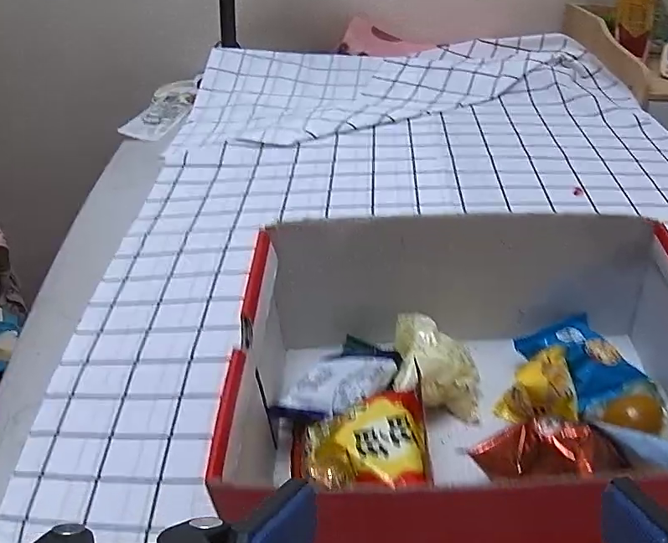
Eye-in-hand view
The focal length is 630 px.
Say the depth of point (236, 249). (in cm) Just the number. 60.1
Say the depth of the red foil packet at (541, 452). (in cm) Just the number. 31.7
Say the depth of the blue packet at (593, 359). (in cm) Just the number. 38.6
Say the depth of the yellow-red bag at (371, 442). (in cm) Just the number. 31.7
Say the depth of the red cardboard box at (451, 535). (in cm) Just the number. 26.5
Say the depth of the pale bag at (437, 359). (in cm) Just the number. 39.0
